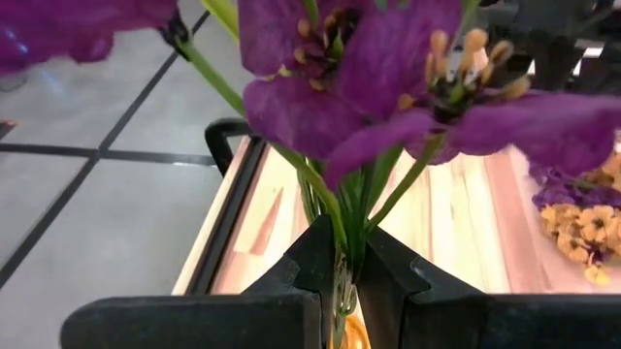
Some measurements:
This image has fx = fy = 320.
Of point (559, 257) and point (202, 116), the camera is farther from point (202, 116).
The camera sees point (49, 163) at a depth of 181 centimeters.
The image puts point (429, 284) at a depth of 6 centimeters.
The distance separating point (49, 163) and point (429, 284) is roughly 235 centimeters.
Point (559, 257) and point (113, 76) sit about 284 centimeters from each other.
